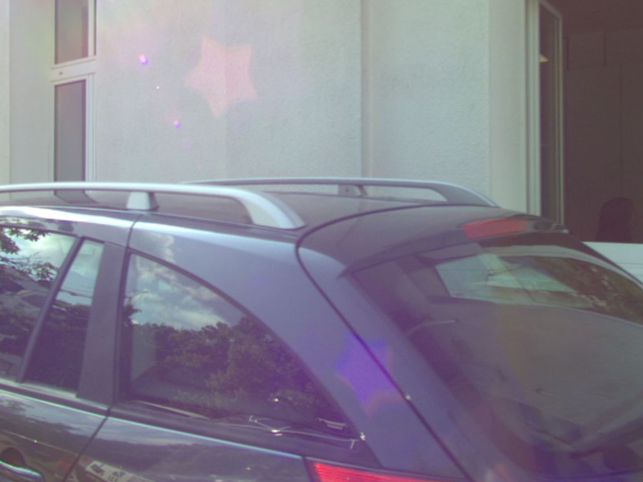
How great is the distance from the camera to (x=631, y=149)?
3081 millimetres

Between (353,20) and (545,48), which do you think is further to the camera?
(353,20)

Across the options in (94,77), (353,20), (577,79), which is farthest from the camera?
(94,77)

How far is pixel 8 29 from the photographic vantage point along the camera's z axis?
5.43 m

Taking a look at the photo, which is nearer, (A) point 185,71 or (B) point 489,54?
(B) point 489,54

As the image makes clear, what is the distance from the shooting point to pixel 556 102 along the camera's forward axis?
3121 millimetres

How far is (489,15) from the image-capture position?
3253mm

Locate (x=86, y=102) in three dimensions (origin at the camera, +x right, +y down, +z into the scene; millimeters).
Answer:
(-1711, -974, 5014)

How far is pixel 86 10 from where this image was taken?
4.99 meters

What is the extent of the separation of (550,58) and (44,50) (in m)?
3.86

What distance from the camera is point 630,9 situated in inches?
119

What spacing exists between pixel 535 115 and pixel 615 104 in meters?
0.30

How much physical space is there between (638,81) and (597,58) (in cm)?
18

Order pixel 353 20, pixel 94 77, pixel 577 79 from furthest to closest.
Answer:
pixel 94 77 > pixel 353 20 > pixel 577 79

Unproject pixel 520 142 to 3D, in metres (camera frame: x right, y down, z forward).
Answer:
(0.83, -0.41, 3.22)

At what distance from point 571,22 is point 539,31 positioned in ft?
0.40

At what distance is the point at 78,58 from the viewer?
16.6 feet

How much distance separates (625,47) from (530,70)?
1.16 feet

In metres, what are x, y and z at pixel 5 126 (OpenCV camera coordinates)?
(-2.57, -0.89, 5.49)

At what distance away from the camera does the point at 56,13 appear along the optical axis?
5.20 meters

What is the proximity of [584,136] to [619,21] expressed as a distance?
1.55ft

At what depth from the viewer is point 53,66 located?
5.27 m

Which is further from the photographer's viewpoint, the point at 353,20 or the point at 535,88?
the point at 353,20
